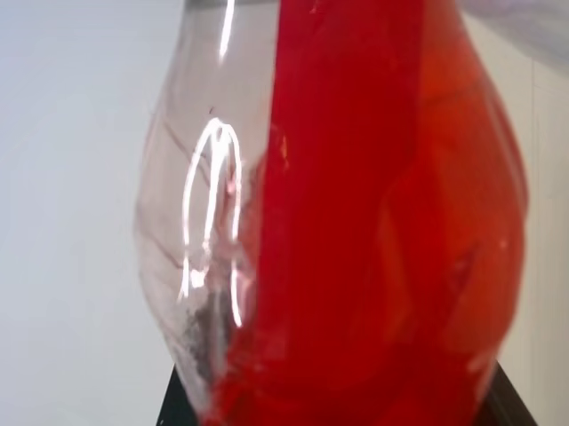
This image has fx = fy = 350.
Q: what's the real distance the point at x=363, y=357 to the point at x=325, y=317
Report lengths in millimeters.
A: about 15 mm
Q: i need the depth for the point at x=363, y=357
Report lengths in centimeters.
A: about 6.6 cm
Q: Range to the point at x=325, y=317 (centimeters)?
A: about 7.9 cm
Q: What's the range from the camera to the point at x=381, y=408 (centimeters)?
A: about 6.4 cm
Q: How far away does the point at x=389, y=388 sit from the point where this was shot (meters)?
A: about 0.063 m
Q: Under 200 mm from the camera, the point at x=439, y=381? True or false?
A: true
